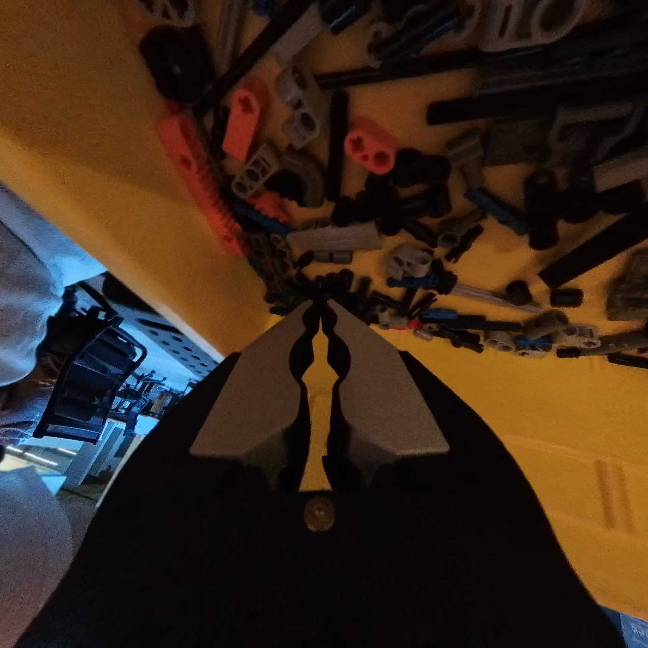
1. For my depth test, please say which of the point at (630, 277) and the point at (342, 43) is the farther object.
The point at (630, 277).
2. dist the point at (259, 18) to the wall seen at (105, 182) (meters)? No need to be exact.
0.06 m.
3. Length of the straight line joining the point at (107, 115) and the point at (630, 277) (meters)? No need to be exact.
0.17 m.
4. Which object, the point at (259, 18) or the point at (377, 295), has more distance to the camera?
The point at (377, 295).
5. distance camera the wall seen at (105, 182)
I need it in meters. No need to be exact.
0.08 m.
6. Not the pixel distance, the real one: how far is the point at (377, 295) from the point at (288, 171) (meters)? No need to be exact.
0.07 m.
7. Tell me the distance from the camera to the point at (288, 171). I need it in meters. No need to be exact.
0.09 m.
